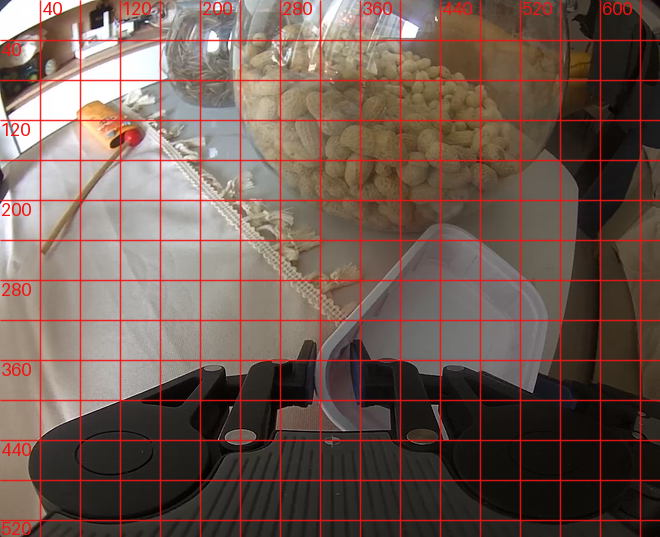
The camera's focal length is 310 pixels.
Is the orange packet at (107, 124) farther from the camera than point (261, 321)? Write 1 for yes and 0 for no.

1

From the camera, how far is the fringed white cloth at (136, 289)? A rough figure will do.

About 18 cm.

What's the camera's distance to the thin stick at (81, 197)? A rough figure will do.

It's about 20 cm away.

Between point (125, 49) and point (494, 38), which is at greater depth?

It would be point (125, 49).

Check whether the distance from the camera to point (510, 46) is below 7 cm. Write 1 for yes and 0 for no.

0

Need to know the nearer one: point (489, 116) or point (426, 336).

The nearer one is point (489, 116).

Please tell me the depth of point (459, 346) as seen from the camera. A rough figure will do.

Maybe 19 cm.

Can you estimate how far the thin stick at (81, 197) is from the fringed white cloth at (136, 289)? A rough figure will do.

About 12 cm.

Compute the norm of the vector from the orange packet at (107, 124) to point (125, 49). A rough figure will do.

Best guess: 130 cm.

